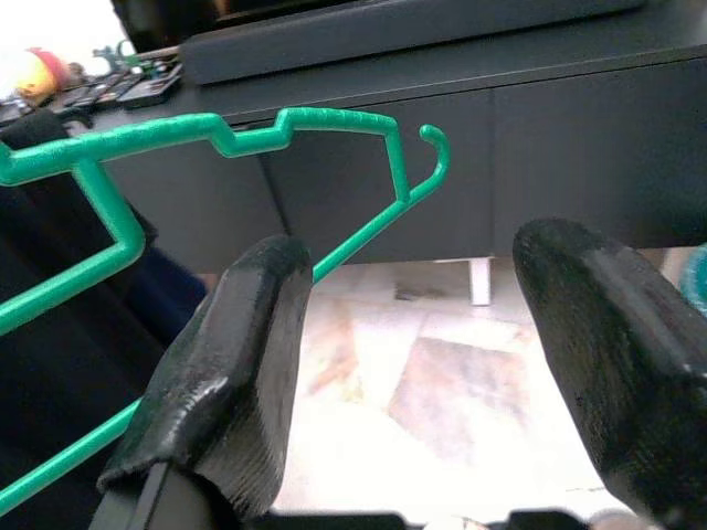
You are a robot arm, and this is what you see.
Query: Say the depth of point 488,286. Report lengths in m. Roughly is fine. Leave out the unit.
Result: 0.84
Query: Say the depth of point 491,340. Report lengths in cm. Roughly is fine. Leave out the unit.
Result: 82
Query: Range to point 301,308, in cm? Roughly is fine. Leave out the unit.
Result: 9
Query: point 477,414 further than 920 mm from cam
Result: No
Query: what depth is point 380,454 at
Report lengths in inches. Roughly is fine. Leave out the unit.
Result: 28
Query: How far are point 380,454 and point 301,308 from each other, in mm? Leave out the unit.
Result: 699
